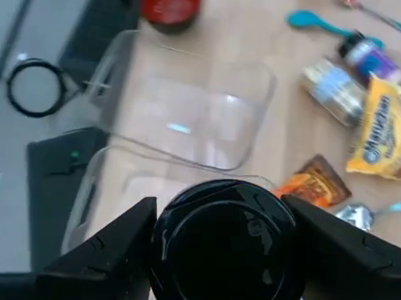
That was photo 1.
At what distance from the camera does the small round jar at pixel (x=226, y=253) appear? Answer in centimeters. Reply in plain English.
8 cm.
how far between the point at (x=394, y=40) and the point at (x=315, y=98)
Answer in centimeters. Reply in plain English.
19 cm
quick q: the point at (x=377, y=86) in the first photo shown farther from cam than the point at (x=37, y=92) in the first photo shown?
No
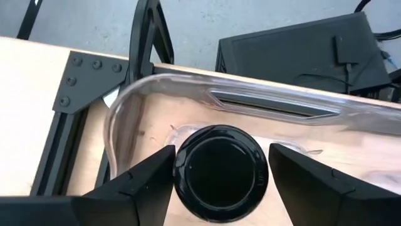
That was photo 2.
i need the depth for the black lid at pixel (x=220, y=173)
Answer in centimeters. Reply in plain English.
Around 9 cm.
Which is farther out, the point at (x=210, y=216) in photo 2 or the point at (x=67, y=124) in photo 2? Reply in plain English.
Probably the point at (x=67, y=124) in photo 2.
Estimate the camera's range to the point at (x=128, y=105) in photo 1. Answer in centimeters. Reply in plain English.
Somewhere near 55 cm.
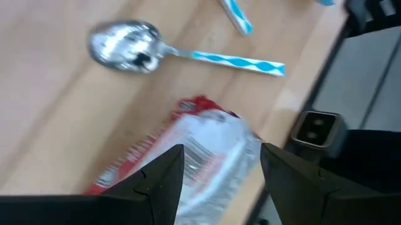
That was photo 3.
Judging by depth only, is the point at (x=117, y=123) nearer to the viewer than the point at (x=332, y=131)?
Yes
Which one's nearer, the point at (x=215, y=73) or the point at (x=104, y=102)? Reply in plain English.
I'd say the point at (x=104, y=102).
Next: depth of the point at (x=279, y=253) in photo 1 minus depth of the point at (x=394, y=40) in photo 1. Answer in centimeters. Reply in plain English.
-48 cm, approximately.
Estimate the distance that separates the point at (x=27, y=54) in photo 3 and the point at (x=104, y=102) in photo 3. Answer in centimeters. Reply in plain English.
Estimated: 6 cm.
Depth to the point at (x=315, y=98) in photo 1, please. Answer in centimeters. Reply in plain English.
53 cm.
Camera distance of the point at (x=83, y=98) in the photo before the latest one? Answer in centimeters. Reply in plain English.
Looks like 18 cm.
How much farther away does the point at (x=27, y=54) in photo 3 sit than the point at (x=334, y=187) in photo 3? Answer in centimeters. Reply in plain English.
About 8 cm.
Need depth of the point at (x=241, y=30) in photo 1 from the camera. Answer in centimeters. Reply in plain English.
The point at (x=241, y=30) in photo 1 sits about 58 cm away.
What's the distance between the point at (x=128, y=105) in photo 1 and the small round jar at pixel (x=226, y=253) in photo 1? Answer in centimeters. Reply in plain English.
About 50 cm.
